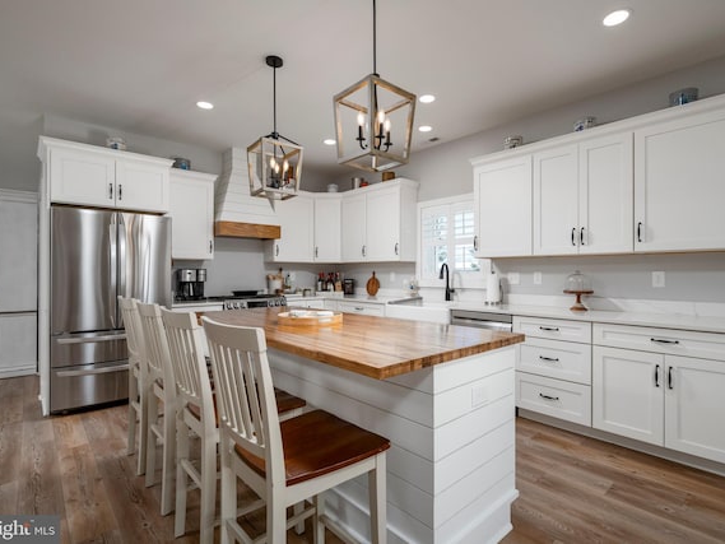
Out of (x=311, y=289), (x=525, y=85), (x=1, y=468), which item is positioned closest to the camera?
(x=1, y=468)

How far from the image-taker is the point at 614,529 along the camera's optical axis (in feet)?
6.04

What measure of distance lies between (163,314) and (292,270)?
13.1 ft

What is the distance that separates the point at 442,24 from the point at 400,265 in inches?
123

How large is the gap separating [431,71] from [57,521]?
11.8ft

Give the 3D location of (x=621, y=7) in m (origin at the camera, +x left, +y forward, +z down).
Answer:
(-1.49, 2.19, -1.53)

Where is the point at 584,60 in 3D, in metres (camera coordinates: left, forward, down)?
(-1.60, 2.75, -1.52)

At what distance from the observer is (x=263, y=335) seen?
1.18m

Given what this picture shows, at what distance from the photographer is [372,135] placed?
5.64 feet

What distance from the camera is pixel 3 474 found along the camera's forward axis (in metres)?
2.50

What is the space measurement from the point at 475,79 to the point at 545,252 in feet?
5.09

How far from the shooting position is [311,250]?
5.55m

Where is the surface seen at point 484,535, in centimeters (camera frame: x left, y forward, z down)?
(-54, 171, 116)

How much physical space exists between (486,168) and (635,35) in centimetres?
150

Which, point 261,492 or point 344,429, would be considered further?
point 344,429

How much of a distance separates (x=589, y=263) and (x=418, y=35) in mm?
2313

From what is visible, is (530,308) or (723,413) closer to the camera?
(723,413)

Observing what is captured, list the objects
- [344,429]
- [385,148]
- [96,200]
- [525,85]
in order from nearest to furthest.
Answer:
[344,429] < [385,148] < [525,85] < [96,200]

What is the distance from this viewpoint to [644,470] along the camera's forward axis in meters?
2.37

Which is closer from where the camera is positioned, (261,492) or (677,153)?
(261,492)

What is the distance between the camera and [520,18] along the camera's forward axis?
234 cm

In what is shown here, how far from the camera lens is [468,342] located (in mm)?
1639

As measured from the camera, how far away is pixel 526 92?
3.27m
